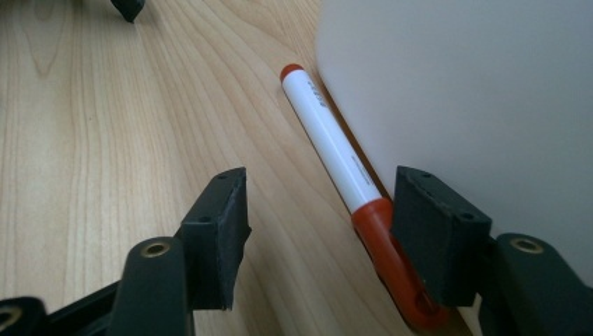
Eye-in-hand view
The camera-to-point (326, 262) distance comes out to 11.8 cm.
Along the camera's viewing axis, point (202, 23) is 19.4 cm out.
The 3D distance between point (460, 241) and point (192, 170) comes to 10.6 cm.
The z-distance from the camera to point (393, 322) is 10.7 cm.
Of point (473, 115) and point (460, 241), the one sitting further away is point (473, 115).
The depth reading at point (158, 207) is 12.1 cm.
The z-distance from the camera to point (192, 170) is 13.3 cm.
